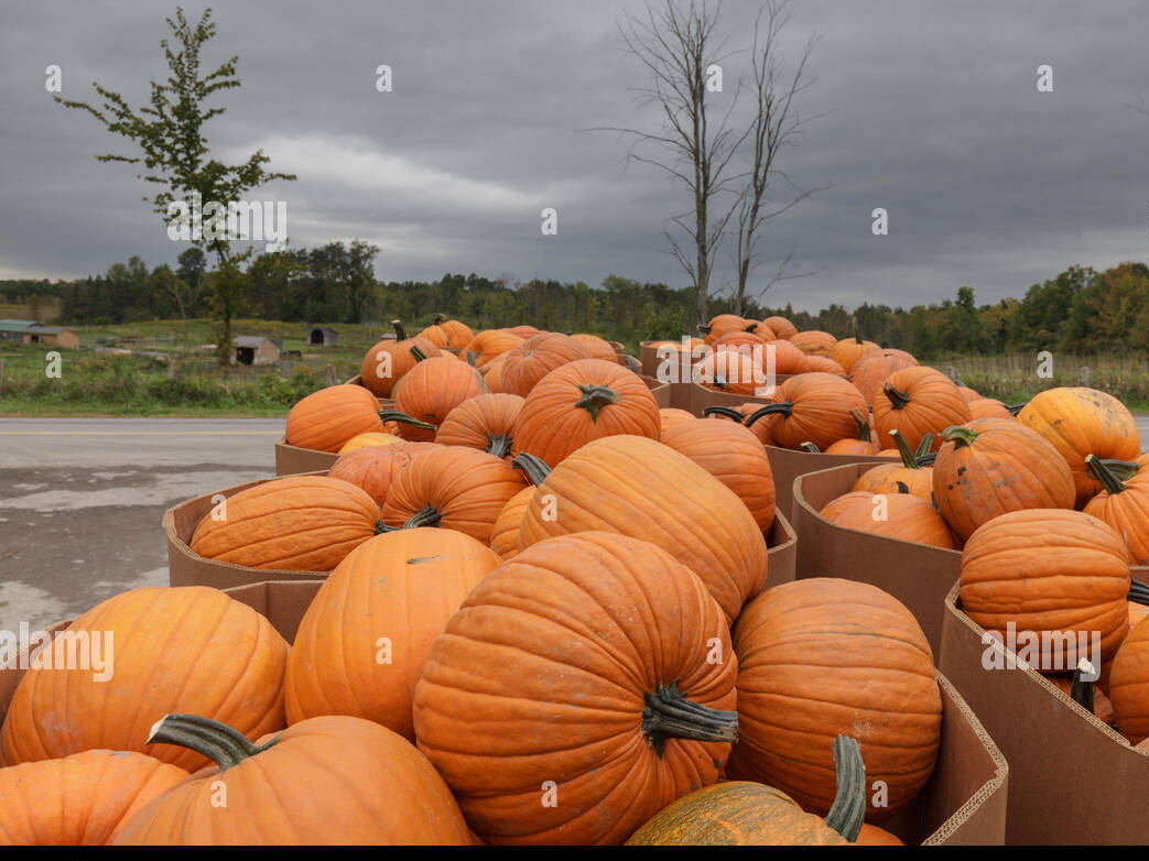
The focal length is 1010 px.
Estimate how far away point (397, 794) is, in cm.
97.7
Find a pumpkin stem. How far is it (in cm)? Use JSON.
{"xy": [205, 738], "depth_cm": 101.6}
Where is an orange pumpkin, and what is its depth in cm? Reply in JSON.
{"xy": [578, 690], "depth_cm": 103.9}
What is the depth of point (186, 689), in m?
1.279
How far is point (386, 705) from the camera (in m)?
1.219
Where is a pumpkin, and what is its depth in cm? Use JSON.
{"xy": [299, 787], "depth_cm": 96.1}
